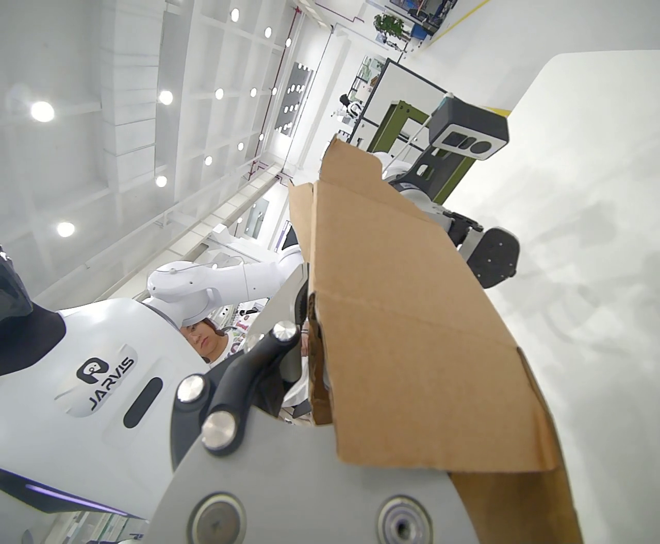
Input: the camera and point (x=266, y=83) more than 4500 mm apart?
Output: Yes.
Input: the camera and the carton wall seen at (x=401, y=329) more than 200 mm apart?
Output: No.
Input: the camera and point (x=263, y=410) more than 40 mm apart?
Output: Yes.
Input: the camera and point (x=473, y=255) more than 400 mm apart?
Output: No.
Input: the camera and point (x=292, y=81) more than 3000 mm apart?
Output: Yes.
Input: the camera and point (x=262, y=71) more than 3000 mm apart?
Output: Yes.
